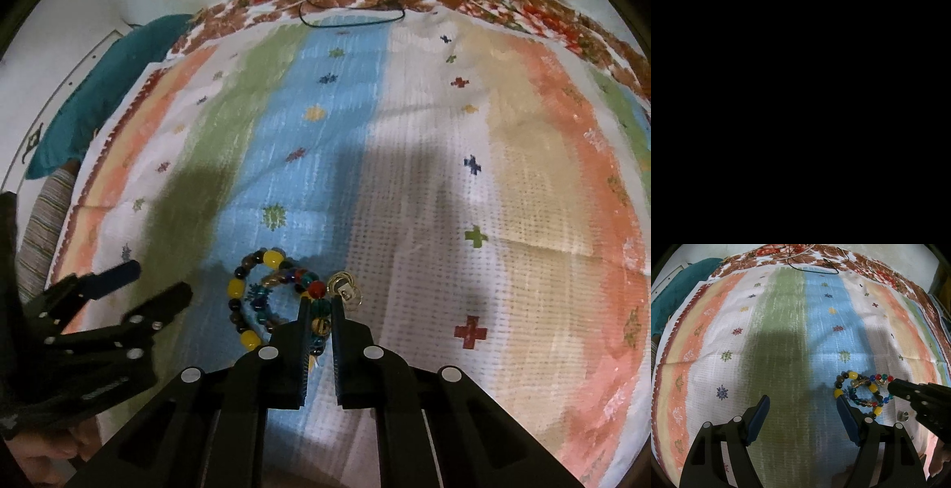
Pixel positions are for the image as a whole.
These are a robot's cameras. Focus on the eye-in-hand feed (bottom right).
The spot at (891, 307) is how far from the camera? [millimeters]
265
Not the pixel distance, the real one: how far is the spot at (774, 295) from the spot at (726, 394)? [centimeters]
23.0
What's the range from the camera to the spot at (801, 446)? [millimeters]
120
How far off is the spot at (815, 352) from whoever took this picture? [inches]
6.8
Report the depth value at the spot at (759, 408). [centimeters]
8.9
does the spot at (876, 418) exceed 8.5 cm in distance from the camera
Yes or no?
Yes.
